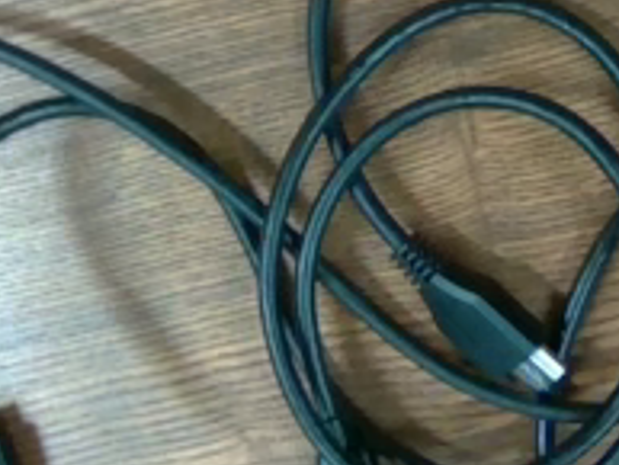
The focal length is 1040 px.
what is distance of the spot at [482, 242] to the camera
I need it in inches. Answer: 10.8 inches
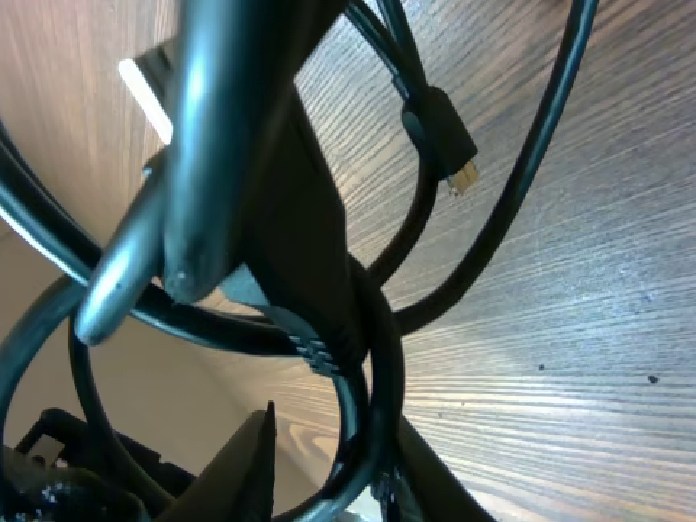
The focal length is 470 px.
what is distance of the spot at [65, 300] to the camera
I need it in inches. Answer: 2.7 inches
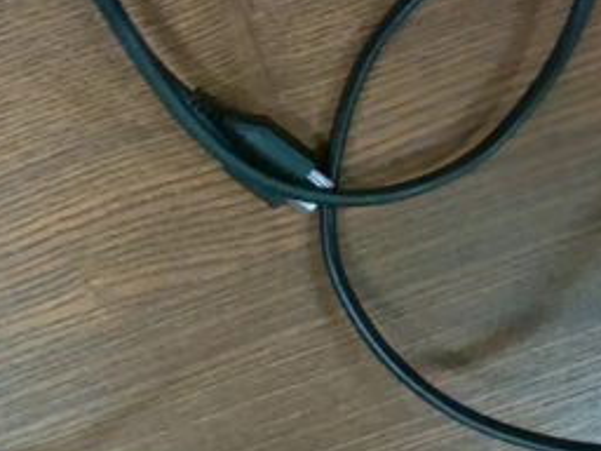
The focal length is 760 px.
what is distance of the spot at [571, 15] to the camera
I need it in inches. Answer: 9.9 inches
